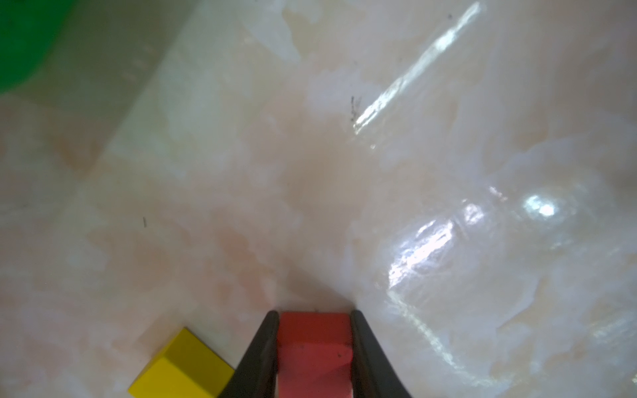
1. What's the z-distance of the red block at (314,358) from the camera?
8.5 centimeters
